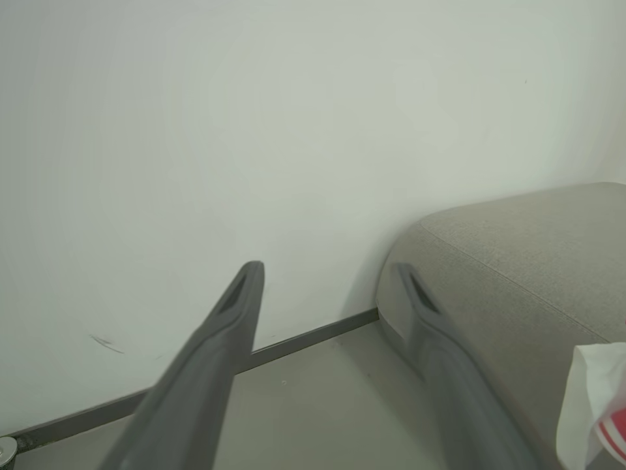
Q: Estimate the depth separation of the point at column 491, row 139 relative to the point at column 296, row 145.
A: The point at column 491, row 139 is more remote from the camera than the point at column 296, row 145 by 19.9 cm.
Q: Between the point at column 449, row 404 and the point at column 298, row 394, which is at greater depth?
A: Between the point at column 298, row 394 and the point at column 449, row 404, the one that lies farther from the camera is the point at column 298, row 394.
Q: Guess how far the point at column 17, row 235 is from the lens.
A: The point at column 17, row 235 appears at a camera distance of 38.1 cm.
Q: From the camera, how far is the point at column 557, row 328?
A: From where the picture was taken, the point at column 557, row 328 is about 39.8 cm away.
